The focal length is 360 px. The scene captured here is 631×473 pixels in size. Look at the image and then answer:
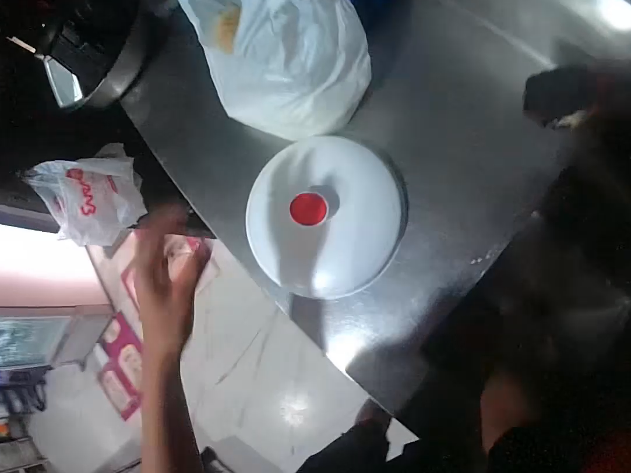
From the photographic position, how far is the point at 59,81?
652 millimetres

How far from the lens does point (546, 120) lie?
0.485 m

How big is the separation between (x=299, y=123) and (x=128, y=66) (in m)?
0.633

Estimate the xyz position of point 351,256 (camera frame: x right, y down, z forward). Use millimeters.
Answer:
(56, 31, 555)

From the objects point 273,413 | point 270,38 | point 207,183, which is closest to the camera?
point 270,38

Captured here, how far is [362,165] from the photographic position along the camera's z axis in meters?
0.566

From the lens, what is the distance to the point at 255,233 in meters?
0.614

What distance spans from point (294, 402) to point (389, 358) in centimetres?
107.4

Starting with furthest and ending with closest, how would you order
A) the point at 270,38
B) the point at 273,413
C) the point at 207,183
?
1. the point at 273,413
2. the point at 207,183
3. the point at 270,38

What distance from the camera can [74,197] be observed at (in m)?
0.782

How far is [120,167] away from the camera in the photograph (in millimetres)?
916

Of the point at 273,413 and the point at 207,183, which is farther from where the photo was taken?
the point at 273,413

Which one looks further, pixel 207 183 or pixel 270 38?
pixel 207 183

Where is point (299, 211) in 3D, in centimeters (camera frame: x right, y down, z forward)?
(-2.5, -3.9, 55.2)

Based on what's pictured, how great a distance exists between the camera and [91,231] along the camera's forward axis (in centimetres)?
83.4

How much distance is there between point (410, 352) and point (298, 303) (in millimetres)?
201

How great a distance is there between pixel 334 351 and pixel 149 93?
753 mm

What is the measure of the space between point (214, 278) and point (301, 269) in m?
1.198

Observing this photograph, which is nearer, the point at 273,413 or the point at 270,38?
the point at 270,38

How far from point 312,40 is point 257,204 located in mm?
293

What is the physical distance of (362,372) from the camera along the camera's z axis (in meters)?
0.560

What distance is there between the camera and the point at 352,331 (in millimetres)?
570

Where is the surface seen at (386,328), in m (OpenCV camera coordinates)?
(0.110, 0.148, 0.550)
